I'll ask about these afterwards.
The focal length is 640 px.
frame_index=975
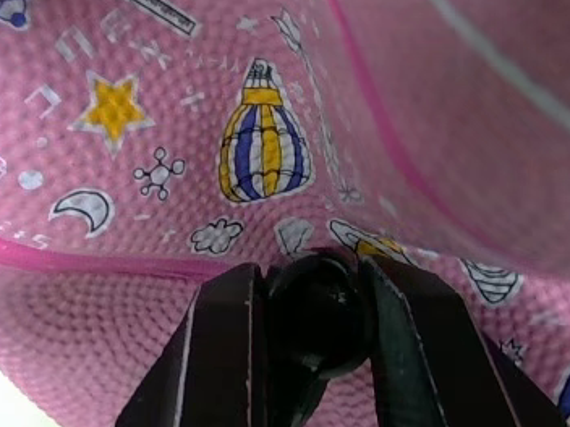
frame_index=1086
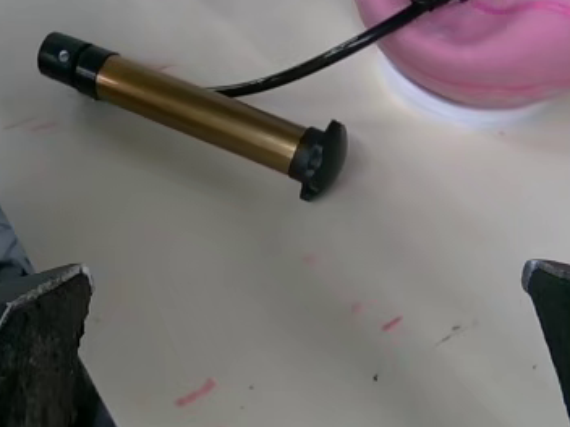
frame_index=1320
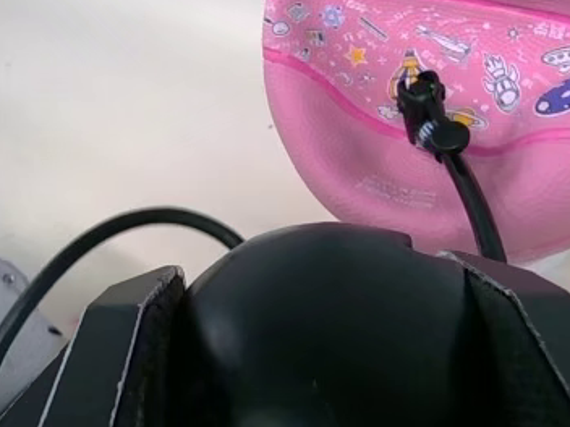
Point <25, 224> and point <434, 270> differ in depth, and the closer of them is point <434, 270>.
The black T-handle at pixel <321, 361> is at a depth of 74 mm.
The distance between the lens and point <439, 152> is 247 mm.
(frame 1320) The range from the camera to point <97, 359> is 67 mm.
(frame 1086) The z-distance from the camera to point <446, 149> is 374 mm.
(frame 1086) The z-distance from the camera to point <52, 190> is 339 mm.
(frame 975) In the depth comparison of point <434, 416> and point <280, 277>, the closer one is point <434, 416>.
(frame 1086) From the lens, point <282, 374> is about 286 mm away.
